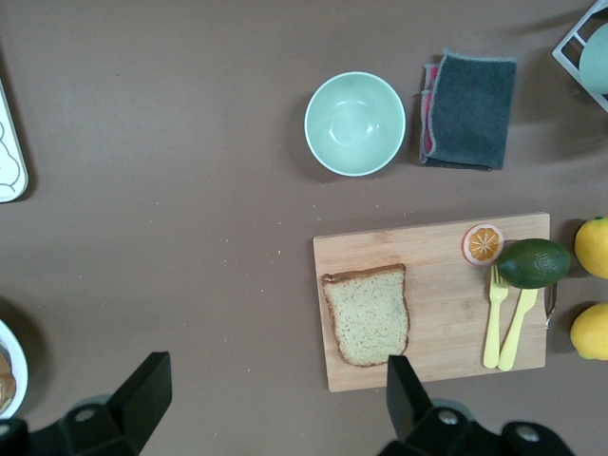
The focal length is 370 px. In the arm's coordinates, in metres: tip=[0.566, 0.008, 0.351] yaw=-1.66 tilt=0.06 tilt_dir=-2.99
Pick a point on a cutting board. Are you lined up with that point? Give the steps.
Cutting board: at (446, 289)
Where the gripper would land: (292, 229)
Error right in the picture ≈ 0.217 m
Error up in the picture ≈ -0.088 m
Picture right, in the arm's axes = (cos(yaw), sin(yaw)) = (cos(-1.66), sin(-1.66)) = (-0.089, -0.996)
Picture up, in the arm's axes = (-sin(yaw), cos(yaw)) = (0.996, -0.089)
Move = error right · picture right + error up · picture up = 0.217 · (-0.089, -0.996) + (-0.088) · (0.996, -0.089) = (-0.107, -0.208) m
Goal = tip + move = (0.566, 0.008) + (-0.107, -0.208) = (0.459, -0.200) m
Length of the move = √((-0.107)² + (-0.208)²) = 0.234 m
Lined up (within 0.02 m)? 0.234 ≥ 0.02, so no
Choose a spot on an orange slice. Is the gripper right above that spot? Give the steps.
Orange slice: at (484, 239)
Where the gripper would land: (292, 229)
Error right in the picture ≈ 0.263 m
Error up in the picture ≈ -0.016 m
Picture right, in the arm's axes = (cos(yaw), sin(yaw)) = (cos(-1.66), sin(-1.66)) = (-0.089, -0.996)
Picture up, in the arm's axes = (-sin(yaw), cos(yaw)) = (0.996, -0.089)
Move = error right · picture right + error up · picture up = 0.263 · (-0.089, -0.996) + (-0.016) · (0.996, -0.089) = (-0.039, -0.261) m
Goal = tip + move = (0.566, 0.008) + (-0.039, -0.261) = (0.527, -0.253) m
Length of the move = √((-0.039)² + (-0.261)²) = 0.264 m
Lined up (within 0.02 m)? 0.264 ≥ 0.02, so no
